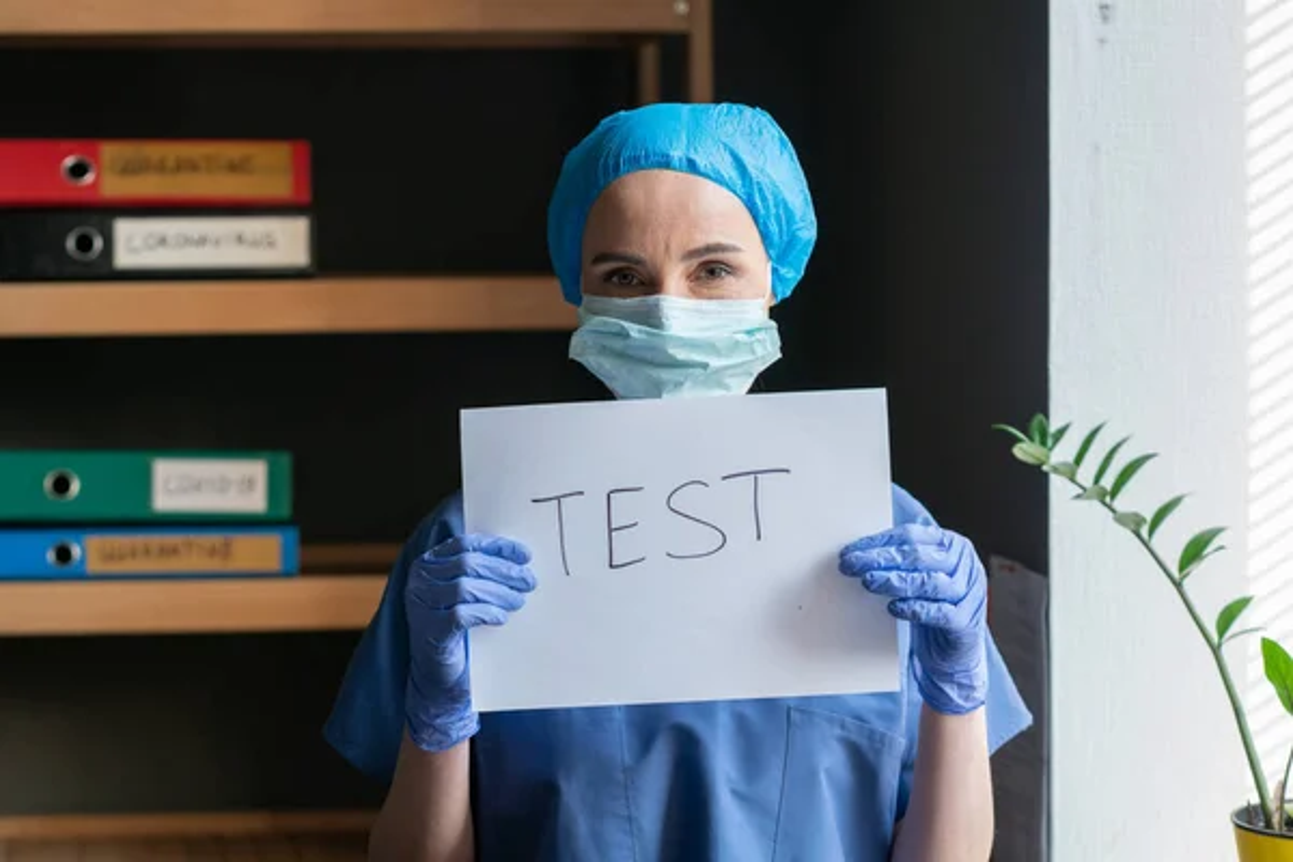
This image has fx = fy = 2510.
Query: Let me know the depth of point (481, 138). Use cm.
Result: 279.6 cm.
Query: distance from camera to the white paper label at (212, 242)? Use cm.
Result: 246.2 cm.
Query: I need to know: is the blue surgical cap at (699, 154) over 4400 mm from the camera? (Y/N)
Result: N.
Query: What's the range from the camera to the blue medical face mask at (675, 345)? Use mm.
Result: 1782 mm.
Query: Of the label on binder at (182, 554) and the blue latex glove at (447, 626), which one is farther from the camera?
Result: The label on binder.
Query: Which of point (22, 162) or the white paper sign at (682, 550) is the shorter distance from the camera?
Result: The white paper sign at (682, 550).
